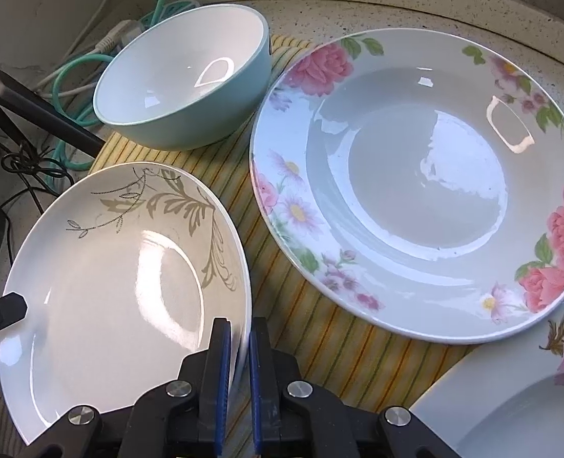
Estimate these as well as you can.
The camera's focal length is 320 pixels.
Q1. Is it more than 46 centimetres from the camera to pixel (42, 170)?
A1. No

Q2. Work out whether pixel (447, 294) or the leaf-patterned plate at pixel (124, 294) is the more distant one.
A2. I think the leaf-patterned plate at pixel (124, 294).

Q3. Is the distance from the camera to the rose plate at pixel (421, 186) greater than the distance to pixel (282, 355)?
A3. Yes

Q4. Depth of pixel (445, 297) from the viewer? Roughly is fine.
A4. About 11 centimetres from the camera.

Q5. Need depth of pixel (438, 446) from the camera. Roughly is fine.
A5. About 5 centimetres.

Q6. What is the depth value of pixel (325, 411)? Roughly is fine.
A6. Somewhere near 7 centimetres.

